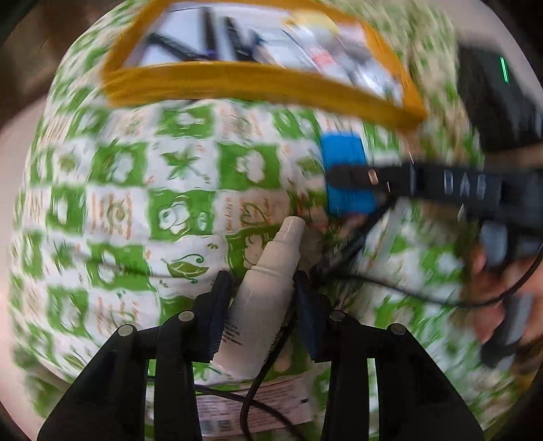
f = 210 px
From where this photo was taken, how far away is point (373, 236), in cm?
About 13.6 centimeters
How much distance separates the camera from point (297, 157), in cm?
About 14.7 centimeters
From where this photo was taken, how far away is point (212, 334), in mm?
About 70 millimeters
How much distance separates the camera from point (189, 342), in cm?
About 6.3 centimeters
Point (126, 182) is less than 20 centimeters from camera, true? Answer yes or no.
Yes
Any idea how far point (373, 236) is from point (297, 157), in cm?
About 8.1 centimeters
